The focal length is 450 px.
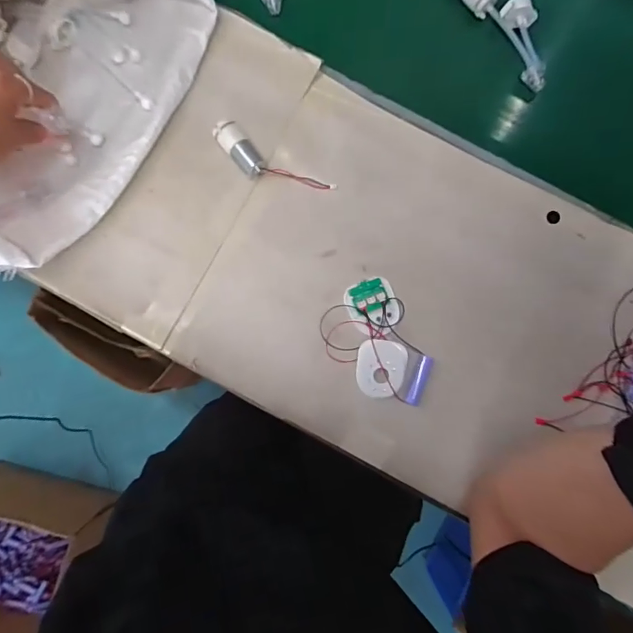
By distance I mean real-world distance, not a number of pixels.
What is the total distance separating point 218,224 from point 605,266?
1.320 ft

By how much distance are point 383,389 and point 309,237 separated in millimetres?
171

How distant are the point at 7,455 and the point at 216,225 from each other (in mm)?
1205

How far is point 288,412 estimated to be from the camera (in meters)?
0.447

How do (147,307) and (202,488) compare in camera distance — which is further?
(202,488)

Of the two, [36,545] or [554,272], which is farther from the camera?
[36,545]

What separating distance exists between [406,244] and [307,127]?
16.3cm

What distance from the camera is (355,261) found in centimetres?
46.8

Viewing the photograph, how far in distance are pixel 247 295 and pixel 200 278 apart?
2.09 inches

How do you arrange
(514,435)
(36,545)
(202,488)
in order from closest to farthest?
(514,435), (202,488), (36,545)

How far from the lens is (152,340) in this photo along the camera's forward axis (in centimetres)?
45.7

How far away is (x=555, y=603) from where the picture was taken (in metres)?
0.321

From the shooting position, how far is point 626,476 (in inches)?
10.93

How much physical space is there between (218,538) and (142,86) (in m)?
0.471

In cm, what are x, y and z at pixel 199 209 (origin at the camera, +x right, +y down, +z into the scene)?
(-12.4, -11.4, 48.0)

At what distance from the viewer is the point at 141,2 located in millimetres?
487

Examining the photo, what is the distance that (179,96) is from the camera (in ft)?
1.541

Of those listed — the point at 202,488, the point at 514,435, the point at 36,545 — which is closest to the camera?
the point at 514,435

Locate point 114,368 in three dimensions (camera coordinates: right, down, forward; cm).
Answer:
(-41.4, 10.7, 93.1)

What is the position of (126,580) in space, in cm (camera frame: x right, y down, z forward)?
(-13.7, 19.1, 32.7)

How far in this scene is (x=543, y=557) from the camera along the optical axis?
0.343m

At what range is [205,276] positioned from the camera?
0.466 meters
